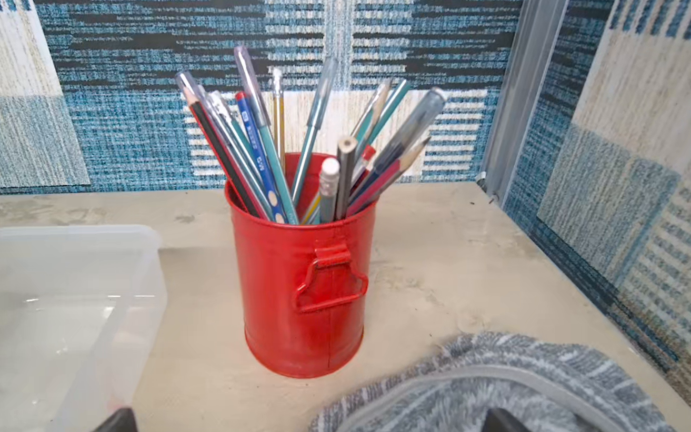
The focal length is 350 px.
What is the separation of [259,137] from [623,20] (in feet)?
1.130

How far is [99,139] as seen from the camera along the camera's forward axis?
17.34 inches

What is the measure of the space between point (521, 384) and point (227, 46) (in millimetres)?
425

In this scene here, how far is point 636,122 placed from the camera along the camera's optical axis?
338 millimetres

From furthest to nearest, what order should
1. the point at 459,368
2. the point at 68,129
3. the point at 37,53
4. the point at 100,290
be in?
the point at 68,129 → the point at 37,53 → the point at 100,290 → the point at 459,368

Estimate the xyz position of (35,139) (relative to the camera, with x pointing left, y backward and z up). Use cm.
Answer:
(40.2, -42.6, 9.2)

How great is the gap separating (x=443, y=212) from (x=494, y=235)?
61 millimetres

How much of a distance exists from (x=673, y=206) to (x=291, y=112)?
38.7cm

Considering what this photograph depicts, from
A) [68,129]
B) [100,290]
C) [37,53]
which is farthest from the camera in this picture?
[68,129]

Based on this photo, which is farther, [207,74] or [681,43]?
[207,74]

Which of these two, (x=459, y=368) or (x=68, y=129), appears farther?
(x=68, y=129)

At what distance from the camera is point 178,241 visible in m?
0.354

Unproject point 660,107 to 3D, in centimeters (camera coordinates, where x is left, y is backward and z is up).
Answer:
(-25.2, -31.7, 8.1)

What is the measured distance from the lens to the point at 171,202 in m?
0.415

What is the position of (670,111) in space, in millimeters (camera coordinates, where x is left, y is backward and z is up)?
(-254, -310, 76)

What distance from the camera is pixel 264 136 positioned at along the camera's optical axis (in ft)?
0.724

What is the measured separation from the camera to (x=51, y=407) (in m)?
0.203

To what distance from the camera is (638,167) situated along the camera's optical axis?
33.6 centimetres

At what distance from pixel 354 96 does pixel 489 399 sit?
376mm

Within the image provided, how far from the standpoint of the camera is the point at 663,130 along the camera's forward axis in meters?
0.315

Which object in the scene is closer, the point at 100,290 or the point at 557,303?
the point at 100,290

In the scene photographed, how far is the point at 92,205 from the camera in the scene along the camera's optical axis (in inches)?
15.69

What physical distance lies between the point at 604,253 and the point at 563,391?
0.240 meters
